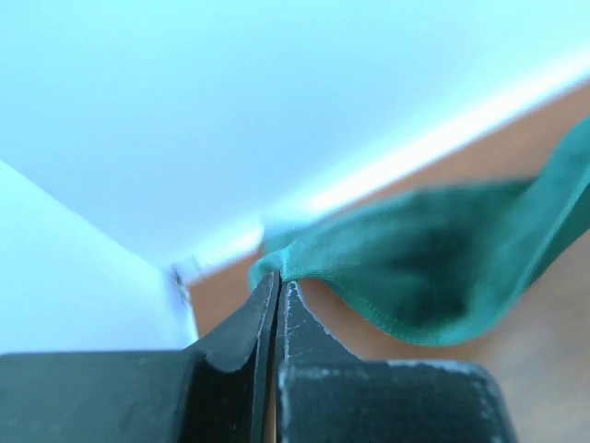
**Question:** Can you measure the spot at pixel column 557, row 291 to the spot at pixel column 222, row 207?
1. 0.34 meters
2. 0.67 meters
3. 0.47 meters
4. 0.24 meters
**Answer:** 3

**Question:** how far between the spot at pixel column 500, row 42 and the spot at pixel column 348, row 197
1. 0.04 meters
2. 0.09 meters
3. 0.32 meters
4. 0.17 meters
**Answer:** 3

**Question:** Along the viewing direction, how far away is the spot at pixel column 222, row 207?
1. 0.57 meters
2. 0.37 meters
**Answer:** 1

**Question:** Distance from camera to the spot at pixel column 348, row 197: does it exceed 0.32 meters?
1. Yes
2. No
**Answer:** 1

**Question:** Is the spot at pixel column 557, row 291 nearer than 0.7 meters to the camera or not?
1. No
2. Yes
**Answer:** 2

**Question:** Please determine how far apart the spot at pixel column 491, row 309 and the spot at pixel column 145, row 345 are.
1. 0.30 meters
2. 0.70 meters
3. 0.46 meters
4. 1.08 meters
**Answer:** 3

